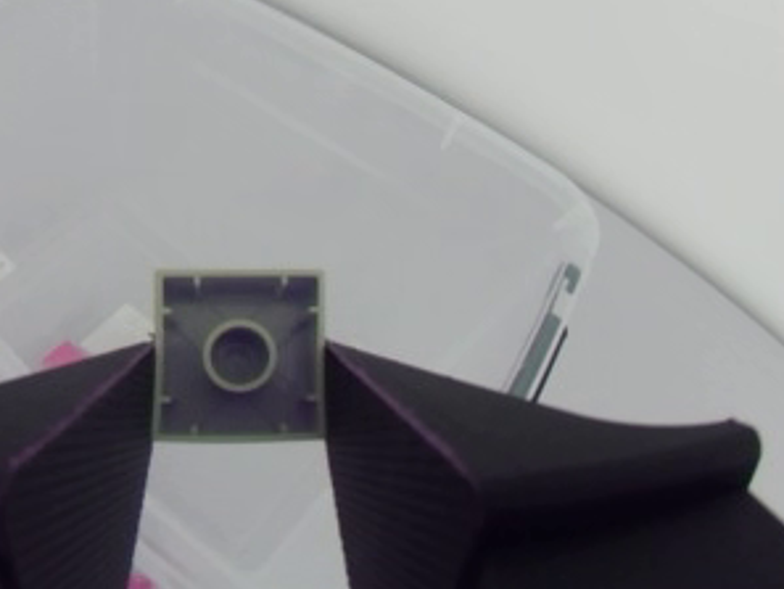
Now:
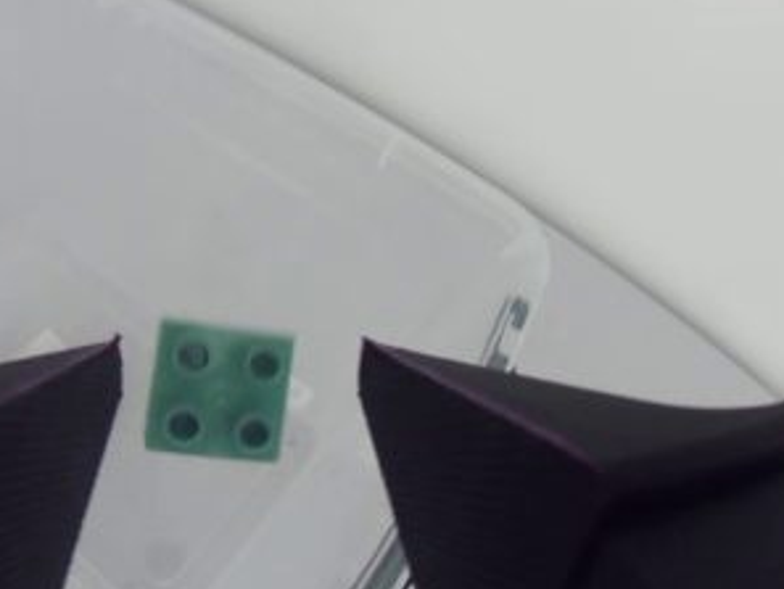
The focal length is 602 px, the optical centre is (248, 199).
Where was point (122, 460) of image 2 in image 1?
hidden
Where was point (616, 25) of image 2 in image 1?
[660, 6]
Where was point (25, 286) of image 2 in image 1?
[104, 262]
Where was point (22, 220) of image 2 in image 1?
[99, 200]
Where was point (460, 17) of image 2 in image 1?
[512, 0]
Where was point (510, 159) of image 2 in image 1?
[562, 137]
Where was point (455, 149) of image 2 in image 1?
[509, 127]
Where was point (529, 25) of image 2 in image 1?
[577, 7]
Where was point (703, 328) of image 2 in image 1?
[748, 303]
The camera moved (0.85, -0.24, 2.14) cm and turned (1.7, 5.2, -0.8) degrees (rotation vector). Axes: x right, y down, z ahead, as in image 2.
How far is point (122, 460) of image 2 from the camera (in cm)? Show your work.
Same point in image 1: hidden, so can't triangulate
Depth by eye ≈ 28.2 cm
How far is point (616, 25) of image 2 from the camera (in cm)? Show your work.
Same point in image 1: (660, 6)
Lens distortion: too large to triangulate
Depth by eye ≈ 36.2 cm
